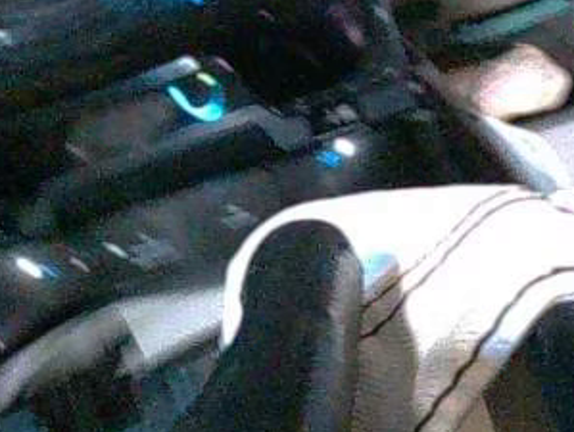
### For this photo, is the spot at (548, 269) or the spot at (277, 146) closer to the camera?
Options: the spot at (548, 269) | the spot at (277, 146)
the spot at (548, 269)

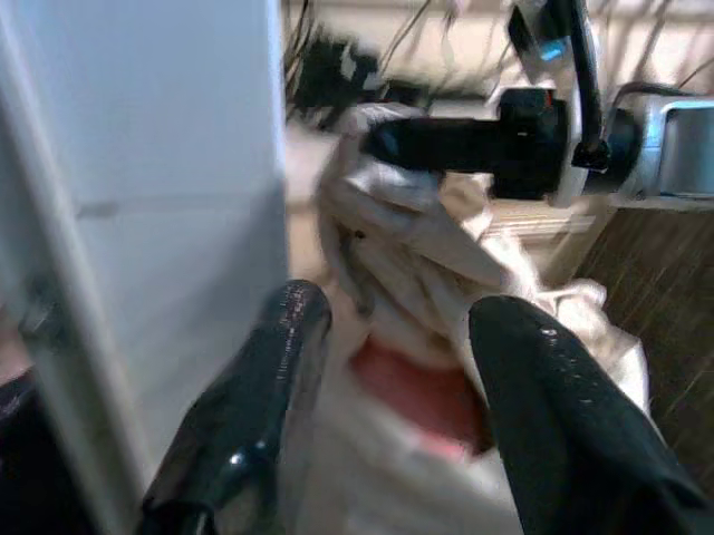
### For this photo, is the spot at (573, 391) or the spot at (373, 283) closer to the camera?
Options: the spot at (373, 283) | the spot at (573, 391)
the spot at (573, 391)

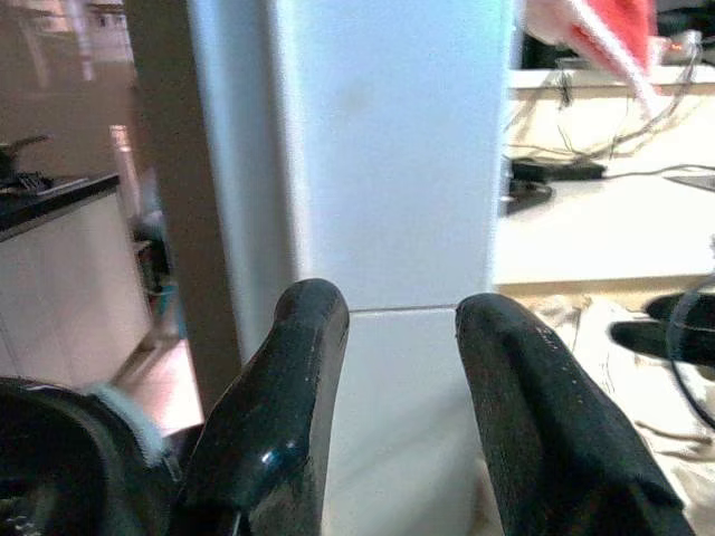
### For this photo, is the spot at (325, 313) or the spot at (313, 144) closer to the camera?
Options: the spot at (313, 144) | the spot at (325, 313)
the spot at (325, 313)

